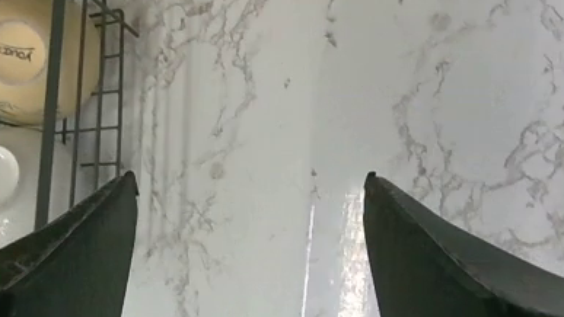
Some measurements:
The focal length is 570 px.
Right now, the beige bowl near (6, 32) is thirty-two centimetres from the gripper tips.
